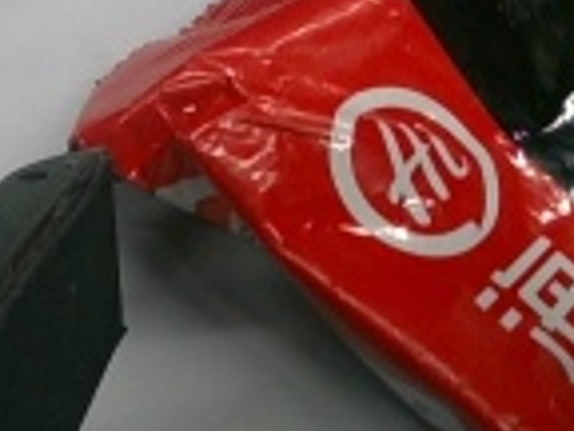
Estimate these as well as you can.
Input: Find the depth of the spot at pixel 77,401. Answer in metres.
Output: Its depth is about 0.087 m.
Input: farther from camera: the spot at pixel 9,301 or the spot at pixel 480,401?
Output: The spot at pixel 480,401 lies farther out.
Input: Which one's nearer, the spot at pixel 57,233 or the spot at pixel 564,129?
Output: The spot at pixel 57,233 is closer.
Input: Tell me how far into the scene the spot at pixel 273,389 sits, measured from the camera. Answer in metres.
Output: 0.129 m.
Input: Is the spot at pixel 476,165 less than 0.29 m from the camera? Write 1 for yes and 0 for no.
Output: 1
Input: I'd like to know the distance between the spot at pixel 476,165 and the spot at pixel 273,389. Answer in metres.
Output: They're about 0.044 m apart.
Input: Length of the straight line joining the spot at pixel 57,233 and the spot at pixel 77,401 in metres?
Output: Around 0.017 m.
